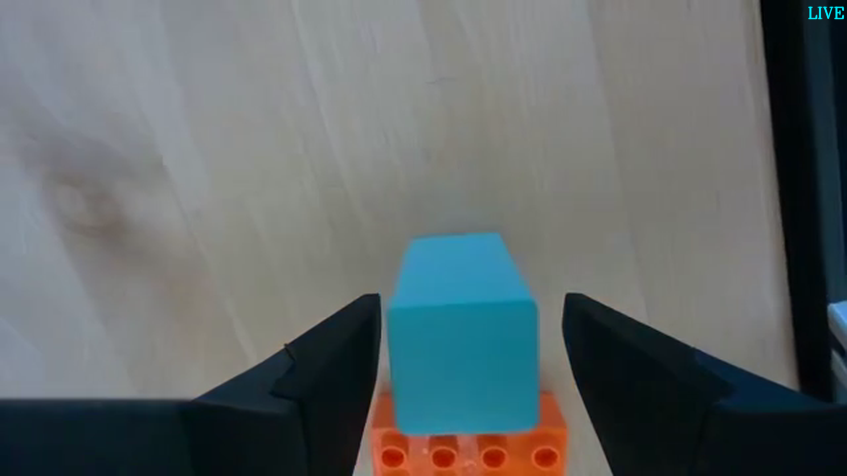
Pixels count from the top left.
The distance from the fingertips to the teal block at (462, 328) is 1.9cm.
